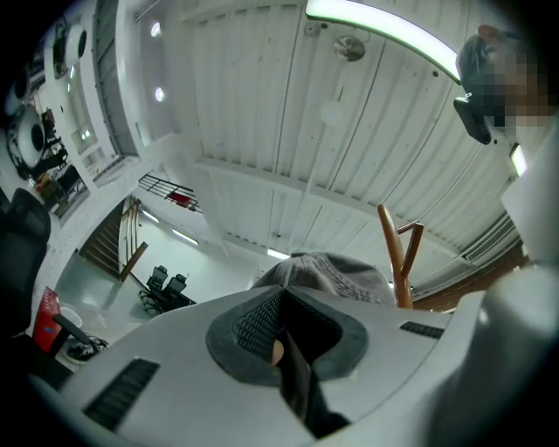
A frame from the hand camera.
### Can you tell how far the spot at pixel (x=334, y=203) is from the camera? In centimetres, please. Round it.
145 cm

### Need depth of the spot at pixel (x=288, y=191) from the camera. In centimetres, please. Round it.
153 cm

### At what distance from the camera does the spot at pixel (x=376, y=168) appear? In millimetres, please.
1184 mm

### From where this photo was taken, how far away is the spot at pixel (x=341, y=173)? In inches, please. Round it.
54 in

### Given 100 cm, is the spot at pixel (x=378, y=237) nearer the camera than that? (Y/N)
N

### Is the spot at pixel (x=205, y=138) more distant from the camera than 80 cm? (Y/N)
Y

